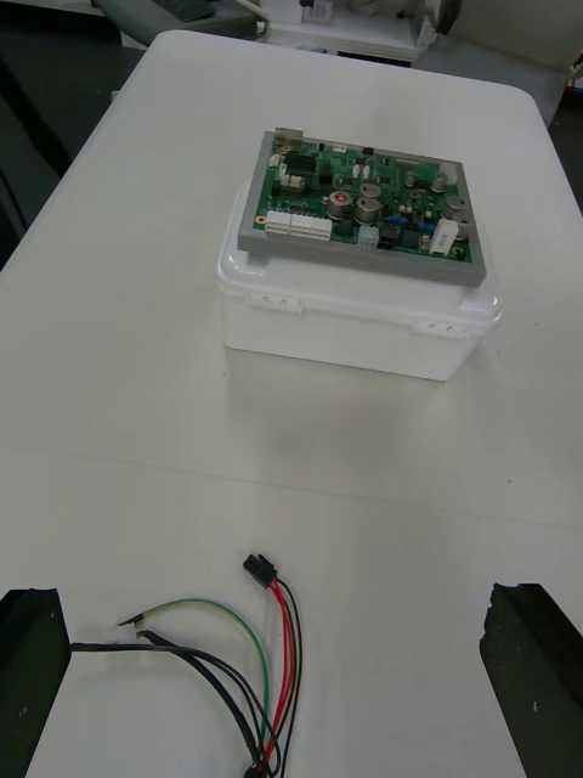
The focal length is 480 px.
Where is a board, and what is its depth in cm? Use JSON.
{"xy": [361, 206], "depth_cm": 37.8}
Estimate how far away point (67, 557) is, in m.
0.354
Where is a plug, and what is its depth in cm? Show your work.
Location: (256, 568)
Opposite edges: (248, 557), (272, 581)
Size in the image = √((272 - 248)² + (581 - 557)²) = 34 px
Actual size ≈ 2.5 cm
Distance = focal length · actual size / size in the image = 480 · 2.5 / 34 = 35.3 cm
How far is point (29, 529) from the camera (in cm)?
36.3
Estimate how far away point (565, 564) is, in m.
0.393
